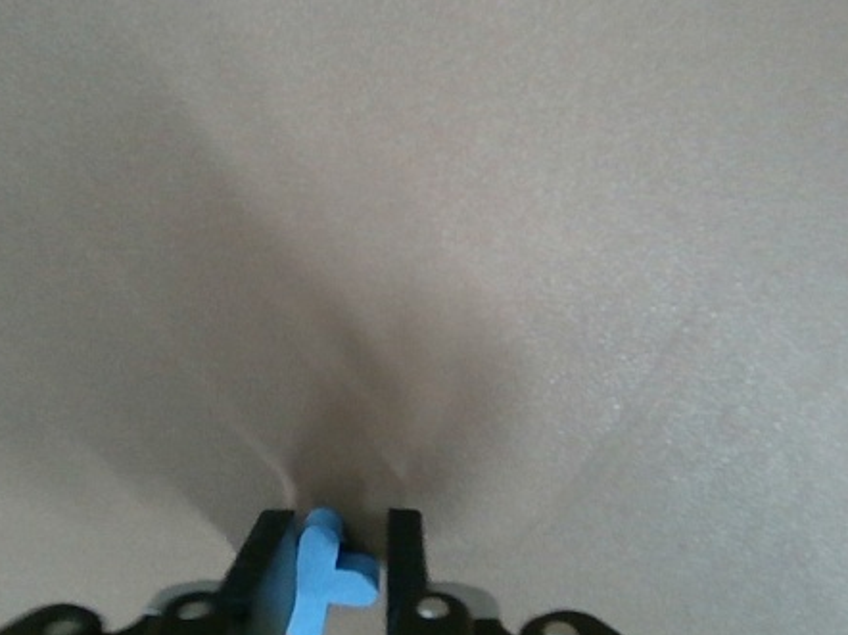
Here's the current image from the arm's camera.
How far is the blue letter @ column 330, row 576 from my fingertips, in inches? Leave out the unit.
0.4

